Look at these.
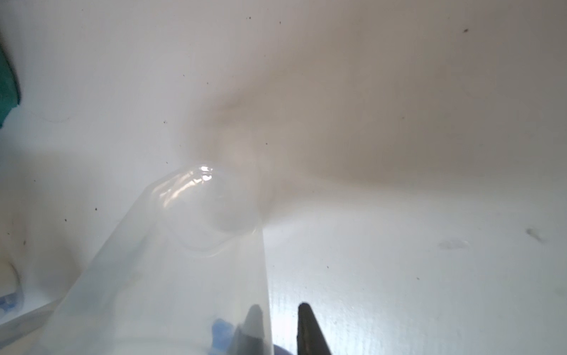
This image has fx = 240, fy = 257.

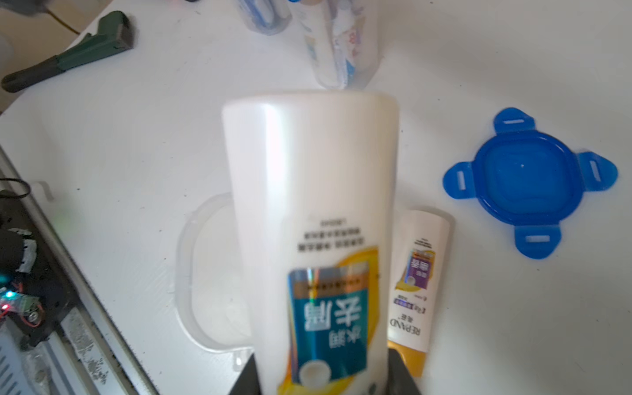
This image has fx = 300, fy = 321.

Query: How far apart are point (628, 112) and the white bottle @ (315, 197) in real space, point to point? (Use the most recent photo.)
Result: 35.1 centimeters.
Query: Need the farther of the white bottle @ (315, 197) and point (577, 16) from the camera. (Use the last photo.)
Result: Point (577, 16).
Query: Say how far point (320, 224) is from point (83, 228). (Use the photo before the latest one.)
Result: 23.0 centimeters.
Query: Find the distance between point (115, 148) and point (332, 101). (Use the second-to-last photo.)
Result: 18.8 centimeters.
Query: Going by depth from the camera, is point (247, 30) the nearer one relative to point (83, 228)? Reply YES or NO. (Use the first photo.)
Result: YES.
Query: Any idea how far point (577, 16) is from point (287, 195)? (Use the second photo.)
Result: 40.2 centimeters.
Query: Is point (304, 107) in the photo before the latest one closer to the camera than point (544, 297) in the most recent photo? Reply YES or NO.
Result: YES.
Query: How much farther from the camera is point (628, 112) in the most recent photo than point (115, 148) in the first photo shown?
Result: 6.1 centimeters.
